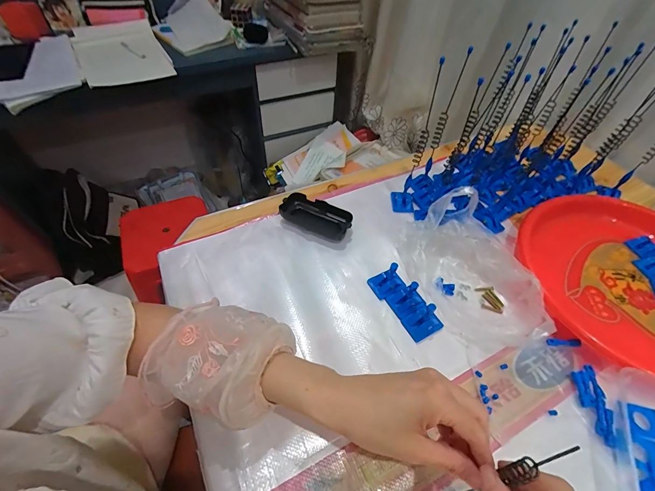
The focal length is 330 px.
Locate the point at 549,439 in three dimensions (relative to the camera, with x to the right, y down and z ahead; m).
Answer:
(0.229, 0.200, 0.337)

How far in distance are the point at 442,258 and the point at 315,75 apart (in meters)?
0.950

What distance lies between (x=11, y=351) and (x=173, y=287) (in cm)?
18.9

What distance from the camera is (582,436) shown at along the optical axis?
33.8 centimetres

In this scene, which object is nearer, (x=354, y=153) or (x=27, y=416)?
(x=27, y=416)

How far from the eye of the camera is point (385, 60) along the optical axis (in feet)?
3.780

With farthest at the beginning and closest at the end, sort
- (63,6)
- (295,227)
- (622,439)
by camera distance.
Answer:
(63,6) → (295,227) → (622,439)

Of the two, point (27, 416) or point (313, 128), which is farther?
point (313, 128)

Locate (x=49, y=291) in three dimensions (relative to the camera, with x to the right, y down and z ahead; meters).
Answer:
(-0.265, 0.044, 0.311)

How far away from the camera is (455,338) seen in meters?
0.405

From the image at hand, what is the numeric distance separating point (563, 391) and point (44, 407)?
51.9cm

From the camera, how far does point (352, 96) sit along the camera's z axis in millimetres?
1374

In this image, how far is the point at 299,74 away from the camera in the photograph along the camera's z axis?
112.4 cm

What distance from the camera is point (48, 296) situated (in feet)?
0.997

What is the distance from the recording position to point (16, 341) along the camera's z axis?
251 mm

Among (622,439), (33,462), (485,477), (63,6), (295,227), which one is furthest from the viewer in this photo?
(63,6)

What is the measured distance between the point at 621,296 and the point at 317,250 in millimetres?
428

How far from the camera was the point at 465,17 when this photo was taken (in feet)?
2.761

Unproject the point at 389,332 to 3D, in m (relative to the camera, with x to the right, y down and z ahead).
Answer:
(0.079, 0.111, 0.413)

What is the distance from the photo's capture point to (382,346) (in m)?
0.399

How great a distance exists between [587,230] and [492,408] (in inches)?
13.45

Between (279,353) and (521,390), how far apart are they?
0.917 feet

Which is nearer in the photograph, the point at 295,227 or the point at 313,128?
the point at 295,227
